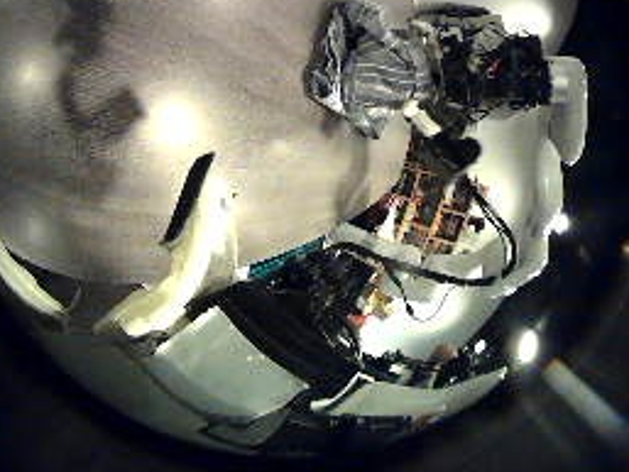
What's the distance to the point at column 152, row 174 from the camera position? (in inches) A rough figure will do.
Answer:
About 5in.
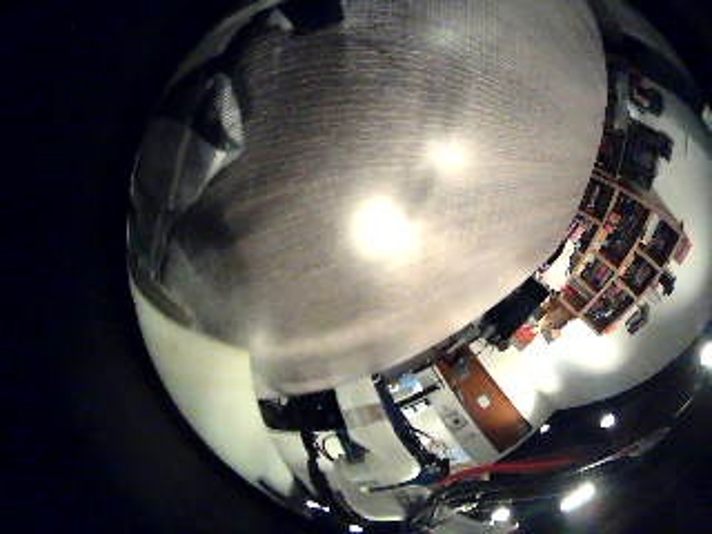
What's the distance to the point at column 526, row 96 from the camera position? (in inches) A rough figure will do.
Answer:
About 3in.
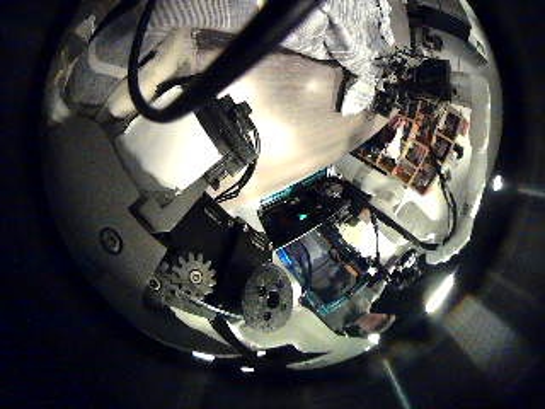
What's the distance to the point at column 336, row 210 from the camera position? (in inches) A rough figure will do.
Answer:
About 17in.
